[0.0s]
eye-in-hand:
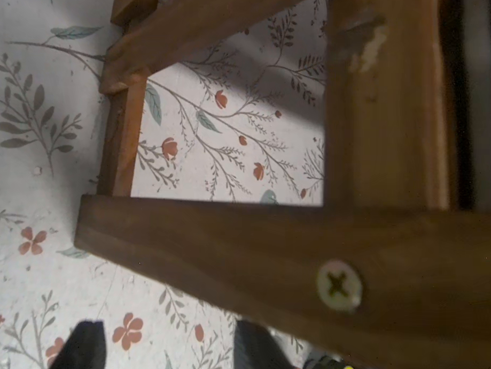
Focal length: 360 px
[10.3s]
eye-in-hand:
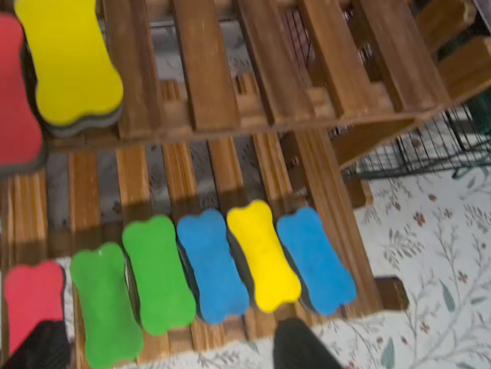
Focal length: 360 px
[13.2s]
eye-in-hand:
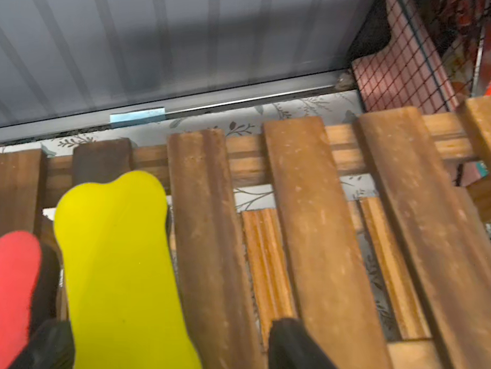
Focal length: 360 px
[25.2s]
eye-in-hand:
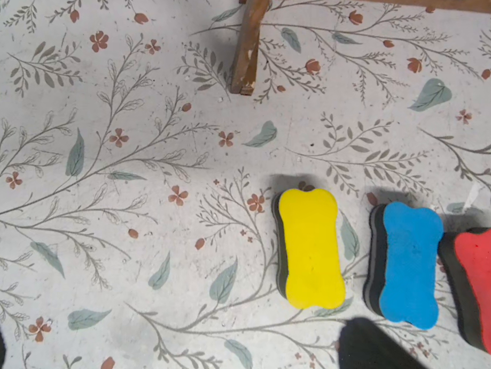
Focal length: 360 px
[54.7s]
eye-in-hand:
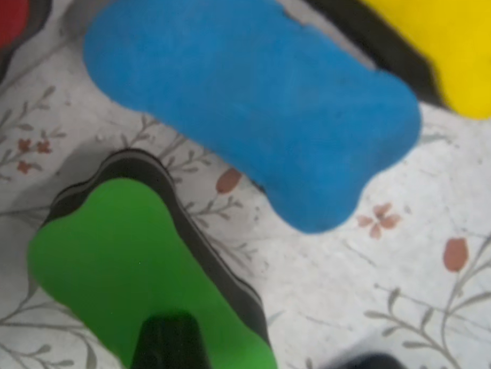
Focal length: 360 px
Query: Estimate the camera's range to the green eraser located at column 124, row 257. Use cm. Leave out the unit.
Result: 8.5
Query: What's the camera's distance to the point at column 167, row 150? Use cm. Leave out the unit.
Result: 9.8
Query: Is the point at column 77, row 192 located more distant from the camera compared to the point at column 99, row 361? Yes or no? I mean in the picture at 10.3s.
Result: yes
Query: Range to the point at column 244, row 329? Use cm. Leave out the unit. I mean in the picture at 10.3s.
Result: 29.1
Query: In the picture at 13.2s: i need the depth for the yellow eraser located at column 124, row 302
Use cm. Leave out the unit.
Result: 10.9
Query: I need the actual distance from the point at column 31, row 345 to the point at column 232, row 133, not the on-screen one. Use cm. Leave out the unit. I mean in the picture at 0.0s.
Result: 15.9
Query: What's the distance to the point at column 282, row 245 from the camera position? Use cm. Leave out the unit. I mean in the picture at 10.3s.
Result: 29.2
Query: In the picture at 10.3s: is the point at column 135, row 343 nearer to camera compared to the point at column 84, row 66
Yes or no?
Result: no
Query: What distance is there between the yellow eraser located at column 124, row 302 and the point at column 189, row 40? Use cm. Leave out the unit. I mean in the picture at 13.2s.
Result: 34.3
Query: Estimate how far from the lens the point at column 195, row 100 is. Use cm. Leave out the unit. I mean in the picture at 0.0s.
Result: 22.0
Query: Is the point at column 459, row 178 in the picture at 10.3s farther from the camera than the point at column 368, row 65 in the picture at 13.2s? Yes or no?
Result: yes
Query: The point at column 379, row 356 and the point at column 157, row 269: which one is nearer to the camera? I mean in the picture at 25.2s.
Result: point at column 379, row 356
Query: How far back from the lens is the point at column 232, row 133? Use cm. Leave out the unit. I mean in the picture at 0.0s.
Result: 24.3
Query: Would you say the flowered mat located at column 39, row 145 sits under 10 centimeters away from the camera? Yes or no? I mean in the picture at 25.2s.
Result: no
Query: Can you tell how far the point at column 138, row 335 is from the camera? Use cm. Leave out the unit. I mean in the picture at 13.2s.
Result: 10.6
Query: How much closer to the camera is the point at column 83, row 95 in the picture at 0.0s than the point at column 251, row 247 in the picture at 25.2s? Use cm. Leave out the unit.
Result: 10.8
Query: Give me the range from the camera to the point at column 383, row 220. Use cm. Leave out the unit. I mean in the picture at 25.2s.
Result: 27.1
